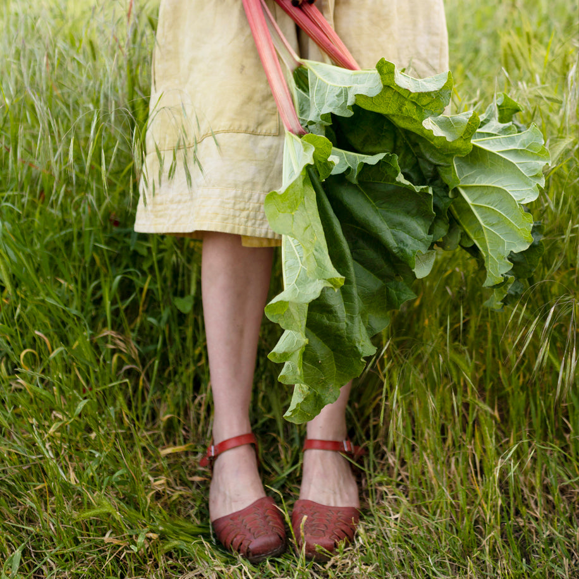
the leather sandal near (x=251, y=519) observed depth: 1.13m
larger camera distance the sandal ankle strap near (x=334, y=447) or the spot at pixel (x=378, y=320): the sandal ankle strap near (x=334, y=447)
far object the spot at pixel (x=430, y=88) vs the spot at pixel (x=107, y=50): the spot at pixel (x=107, y=50)
